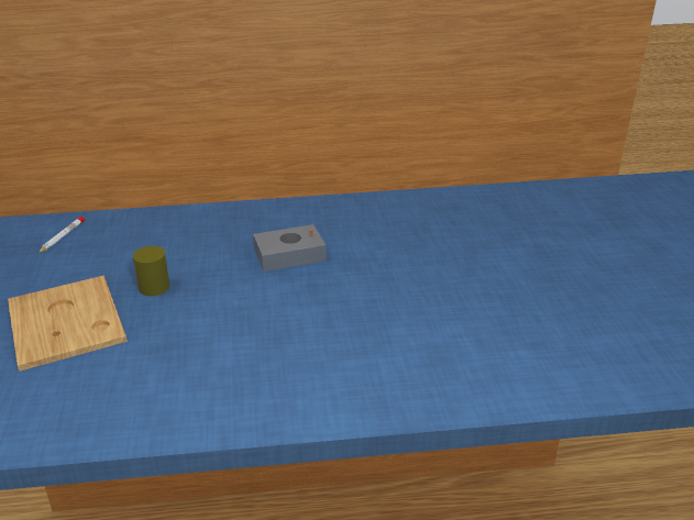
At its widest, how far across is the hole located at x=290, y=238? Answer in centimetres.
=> approx. 2.8 cm
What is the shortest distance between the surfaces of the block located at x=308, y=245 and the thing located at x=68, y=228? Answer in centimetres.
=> approx. 27.0 cm
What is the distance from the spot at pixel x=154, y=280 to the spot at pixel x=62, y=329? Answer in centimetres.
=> approx. 12.1 cm
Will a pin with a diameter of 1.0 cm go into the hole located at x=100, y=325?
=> yep
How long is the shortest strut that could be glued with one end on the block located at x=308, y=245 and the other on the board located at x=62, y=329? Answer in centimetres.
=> approx. 19.1 cm
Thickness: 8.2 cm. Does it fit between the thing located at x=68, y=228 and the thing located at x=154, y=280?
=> yep
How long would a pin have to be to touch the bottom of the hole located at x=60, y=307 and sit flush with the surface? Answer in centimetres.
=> approx. 0.6 cm
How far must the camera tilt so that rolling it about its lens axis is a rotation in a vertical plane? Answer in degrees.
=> approx. 33 deg
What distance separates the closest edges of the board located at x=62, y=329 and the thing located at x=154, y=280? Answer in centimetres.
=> approx. 3.4 cm
